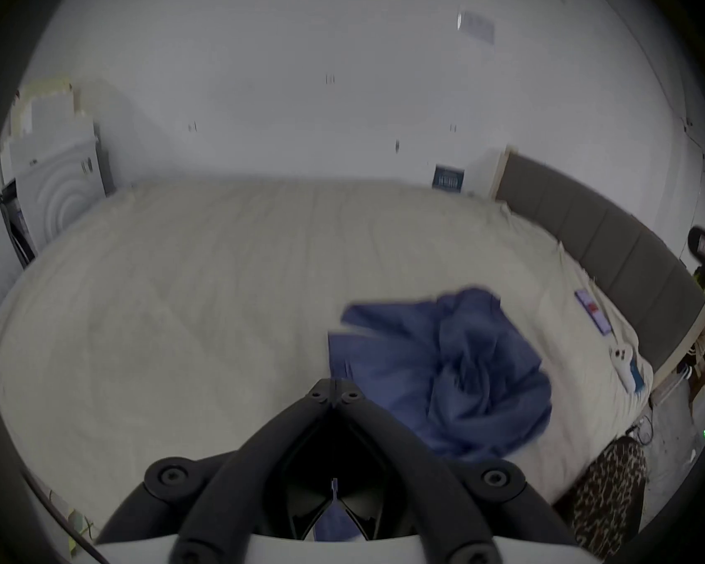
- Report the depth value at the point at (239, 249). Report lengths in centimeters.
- Roughly 44.7cm.
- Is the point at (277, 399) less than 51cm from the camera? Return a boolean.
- True
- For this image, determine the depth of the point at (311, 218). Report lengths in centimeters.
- I'd estimate 59.9cm.
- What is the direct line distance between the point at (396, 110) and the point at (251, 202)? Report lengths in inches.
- approx 30.7in
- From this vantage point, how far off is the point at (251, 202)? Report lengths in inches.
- Its depth is about 25.5in.
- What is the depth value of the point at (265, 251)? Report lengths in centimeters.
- Maybe 45.6cm.
